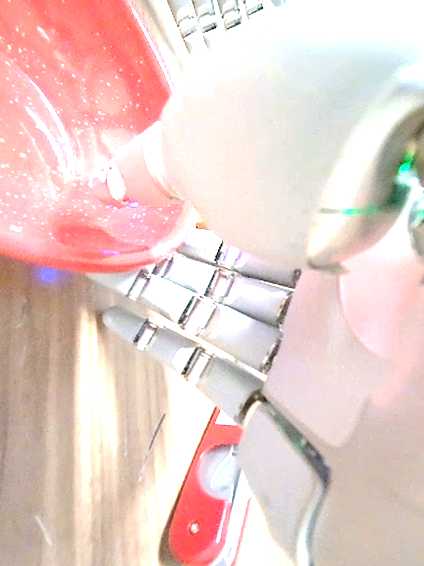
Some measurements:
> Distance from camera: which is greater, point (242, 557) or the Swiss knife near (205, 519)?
Point (242, 557)
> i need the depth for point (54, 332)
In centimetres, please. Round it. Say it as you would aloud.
Thirteen centimetres
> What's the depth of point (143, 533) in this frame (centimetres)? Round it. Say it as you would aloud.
Fourteen centimetres
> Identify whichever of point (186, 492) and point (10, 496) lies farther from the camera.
Point (186, 492)
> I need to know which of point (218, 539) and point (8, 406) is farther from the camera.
Point (218, 539)
